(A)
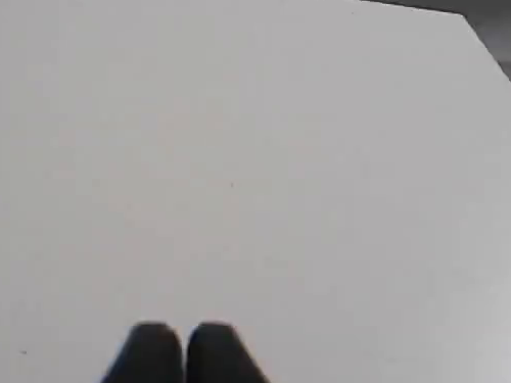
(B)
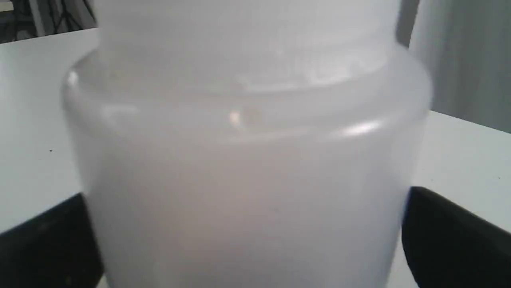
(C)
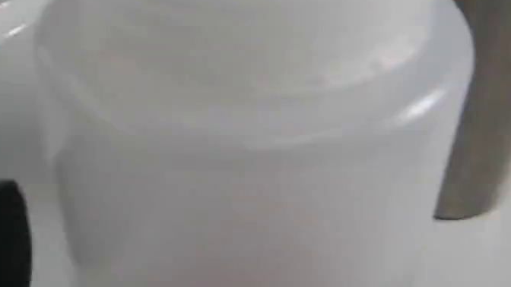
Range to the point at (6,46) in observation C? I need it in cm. Roughly 33.9cm from the viewpoint.
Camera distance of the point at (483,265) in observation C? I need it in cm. 24.7cm.
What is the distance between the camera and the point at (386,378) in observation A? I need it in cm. Somewhere near 38.3cm.
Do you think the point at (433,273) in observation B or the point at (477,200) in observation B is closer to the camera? The point at (433,273) in observation B is closest.
